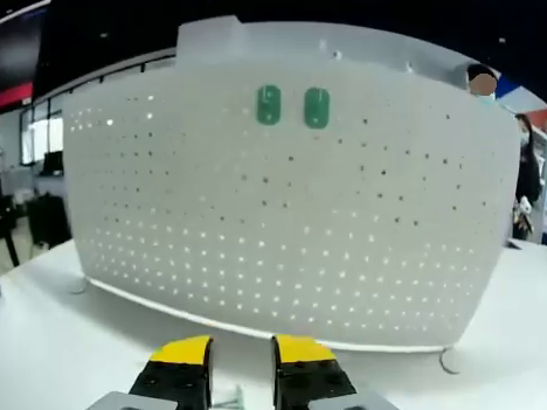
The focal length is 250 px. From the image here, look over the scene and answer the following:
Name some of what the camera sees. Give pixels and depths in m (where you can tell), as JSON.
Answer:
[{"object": "desk", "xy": [39, 335]}, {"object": "loose hook", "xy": [227, 401], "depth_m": 0.212}]

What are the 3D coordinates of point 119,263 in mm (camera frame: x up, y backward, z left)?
(-96, -347, 254)

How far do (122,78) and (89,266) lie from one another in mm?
349

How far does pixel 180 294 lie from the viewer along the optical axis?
0.338 m

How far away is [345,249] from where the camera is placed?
0.277 metres

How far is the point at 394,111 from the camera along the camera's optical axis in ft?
0.758

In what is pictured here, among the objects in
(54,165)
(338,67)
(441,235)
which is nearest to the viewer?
(338,67)

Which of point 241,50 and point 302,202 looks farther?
point 241,50

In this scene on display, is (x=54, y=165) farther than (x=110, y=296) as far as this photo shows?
Yes

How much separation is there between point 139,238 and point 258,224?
0.608ft

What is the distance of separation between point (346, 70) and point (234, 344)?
373 millimetres

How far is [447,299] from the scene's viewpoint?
26.8cm

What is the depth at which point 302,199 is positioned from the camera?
27.2 centimetres

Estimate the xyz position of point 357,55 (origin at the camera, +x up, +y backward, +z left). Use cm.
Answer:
(167.3, -230.3, -98.1)

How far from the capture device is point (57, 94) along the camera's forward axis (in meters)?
3.289

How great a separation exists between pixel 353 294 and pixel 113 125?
1.311ft

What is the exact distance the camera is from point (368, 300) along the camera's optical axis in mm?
288

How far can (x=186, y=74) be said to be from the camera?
0.837 ft
